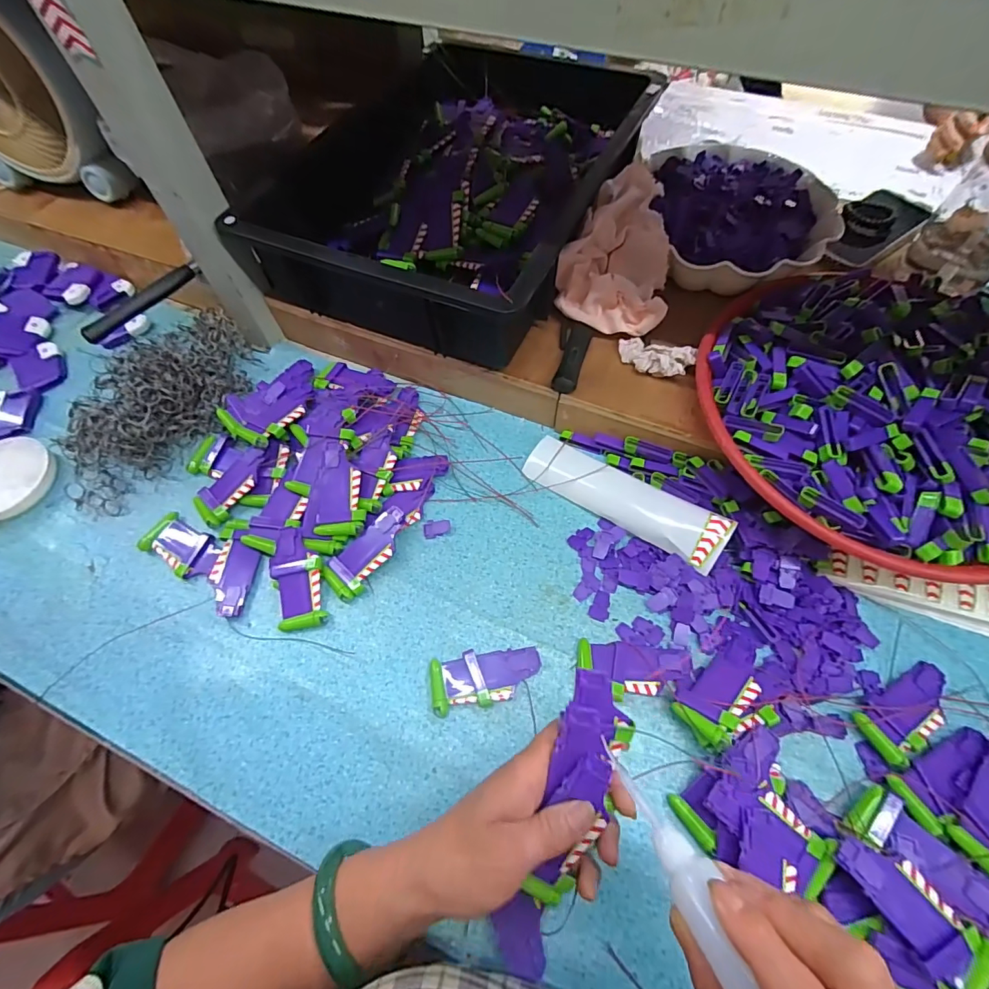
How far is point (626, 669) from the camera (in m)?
0.377
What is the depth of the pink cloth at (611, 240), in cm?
48.1
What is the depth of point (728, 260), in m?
0.477
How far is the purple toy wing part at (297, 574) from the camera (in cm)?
41.8
